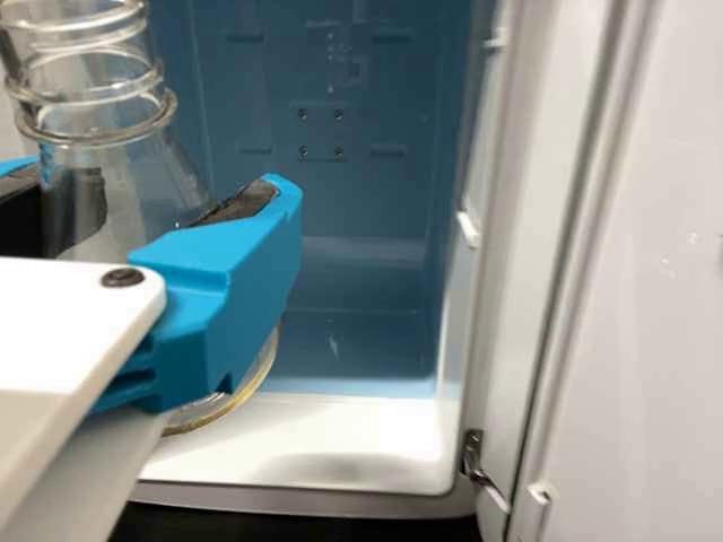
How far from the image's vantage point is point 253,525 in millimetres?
312

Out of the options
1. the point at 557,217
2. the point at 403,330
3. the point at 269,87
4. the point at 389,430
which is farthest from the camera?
the point at 403,330

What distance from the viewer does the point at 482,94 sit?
23.7 centimetres

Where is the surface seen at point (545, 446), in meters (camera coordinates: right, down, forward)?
(0.085, 0.079, 0.224)

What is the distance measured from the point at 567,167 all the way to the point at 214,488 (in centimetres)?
27.4

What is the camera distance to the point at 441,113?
394 millimetres

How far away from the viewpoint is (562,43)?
7.09 inches

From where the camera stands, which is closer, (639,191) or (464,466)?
(639,191)

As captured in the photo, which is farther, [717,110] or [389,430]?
[389,430]

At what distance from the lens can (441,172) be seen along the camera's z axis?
0.416 metres

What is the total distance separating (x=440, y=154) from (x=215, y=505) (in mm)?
308

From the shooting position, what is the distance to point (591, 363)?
19.2cm

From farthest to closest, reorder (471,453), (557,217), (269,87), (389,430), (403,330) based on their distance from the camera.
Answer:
(403,330) > (269,87) > (389,430) > (471,453) > (557,217)

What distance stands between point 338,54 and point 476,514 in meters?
0.340

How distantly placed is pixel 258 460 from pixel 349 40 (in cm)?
31.0

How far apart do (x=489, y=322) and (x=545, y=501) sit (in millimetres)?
85

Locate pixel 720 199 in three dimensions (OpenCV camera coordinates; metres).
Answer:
(0.102, -0.020, 0.139)

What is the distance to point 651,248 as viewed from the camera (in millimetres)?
161

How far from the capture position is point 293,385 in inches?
15.28

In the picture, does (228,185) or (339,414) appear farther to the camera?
(228,185)

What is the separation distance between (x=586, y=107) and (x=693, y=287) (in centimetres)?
6.9

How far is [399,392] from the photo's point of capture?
381 millimetres

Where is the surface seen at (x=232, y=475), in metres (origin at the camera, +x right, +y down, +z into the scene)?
(-0.079, 0.129, 0.312)
